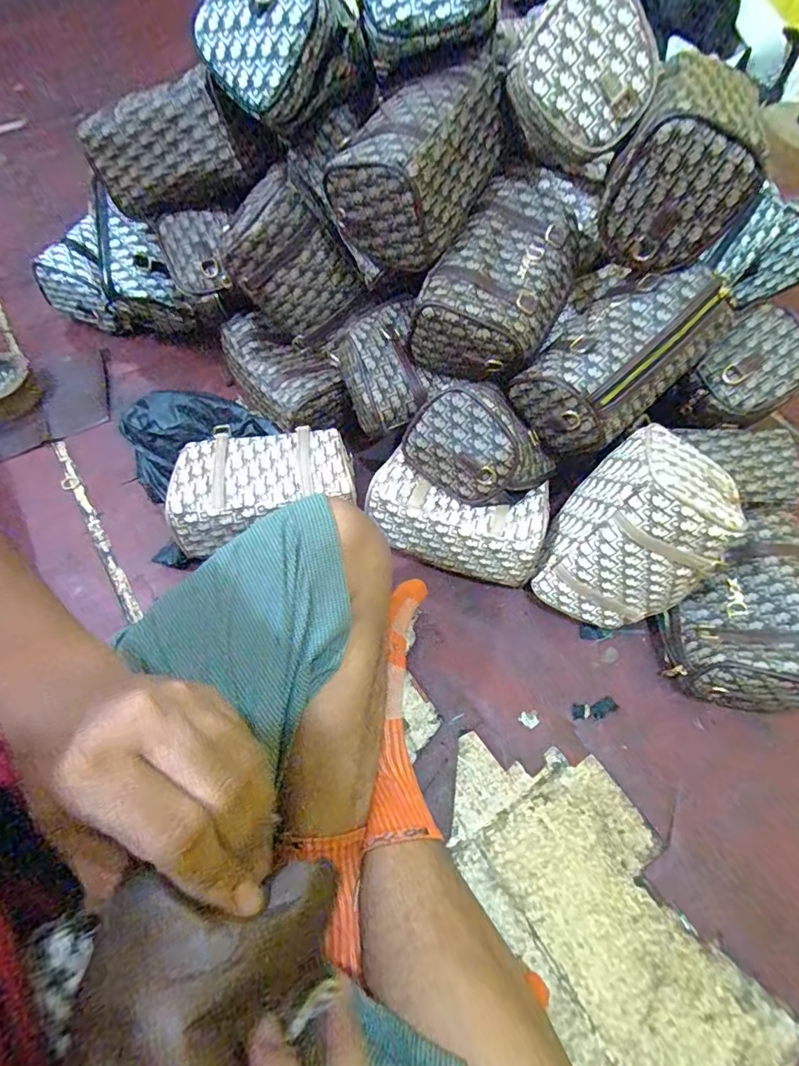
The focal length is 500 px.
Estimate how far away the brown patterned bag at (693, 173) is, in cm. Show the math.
Edges: (737, 69), (635, 270)
Physical span: about 23.3 cm
Apparent span = sqrt((737 - 635)^2 + (270 - 69)^2) = 225 px
Depth = focal length * physical span / apparent span = 500 * 23.3 / 225 = 51.8 cm
